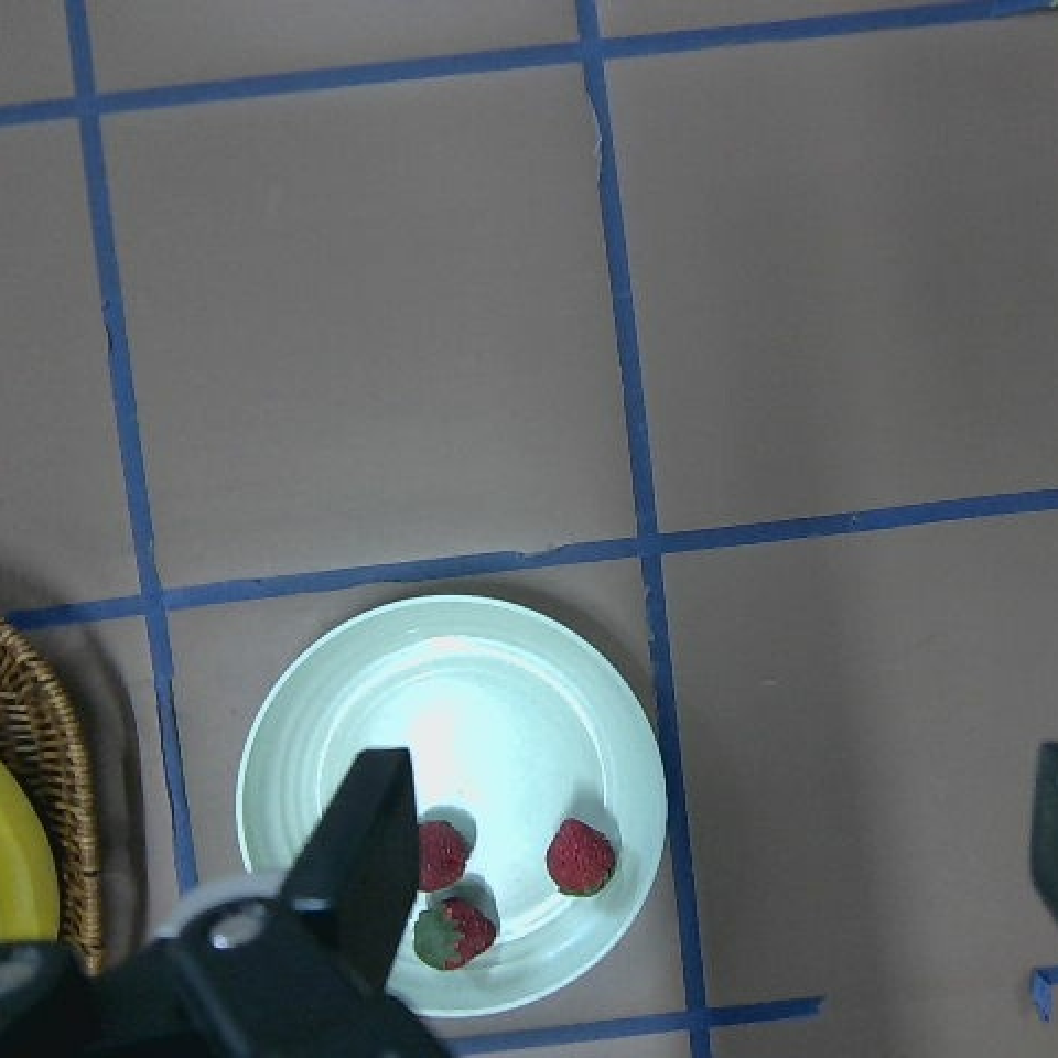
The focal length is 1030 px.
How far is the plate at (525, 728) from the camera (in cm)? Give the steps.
Actual size ≈ 19.6 cm
Opposite edges: (302, 655), (622, 931)
Size in pixels = sqrt((622 - 302)^2 + (931 - 655)^2) = 423 px
Depth = focal length * actual size / size in pixels = 1030 * 19.6 / 423 = 47.7 cm
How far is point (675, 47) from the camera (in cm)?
48.3
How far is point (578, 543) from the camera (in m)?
0.49
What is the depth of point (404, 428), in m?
0.49
